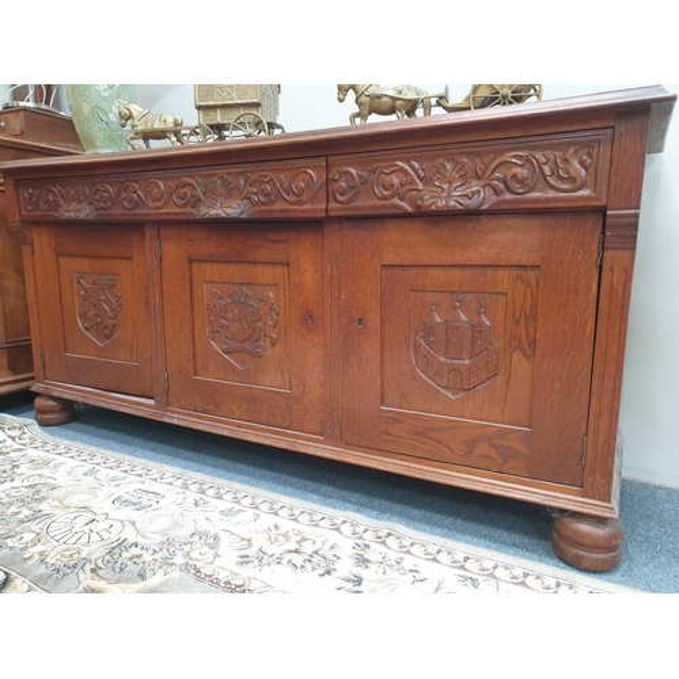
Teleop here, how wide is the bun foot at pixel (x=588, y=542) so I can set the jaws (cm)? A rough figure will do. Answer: Close to 14 centimetres.
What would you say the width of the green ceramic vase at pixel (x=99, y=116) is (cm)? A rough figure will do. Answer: About 21 centimetres across.
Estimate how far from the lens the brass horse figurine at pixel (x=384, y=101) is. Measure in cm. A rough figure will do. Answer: Approximately 169 centimetres.
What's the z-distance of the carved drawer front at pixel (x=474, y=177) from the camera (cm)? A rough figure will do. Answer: Roughly 146 centimetres from the viewpoint.
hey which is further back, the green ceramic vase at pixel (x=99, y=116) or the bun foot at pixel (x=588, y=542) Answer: The green ceramic vase is further away.
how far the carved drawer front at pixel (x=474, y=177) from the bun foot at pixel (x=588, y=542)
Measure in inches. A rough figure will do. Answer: Around 31 inches, point to point.
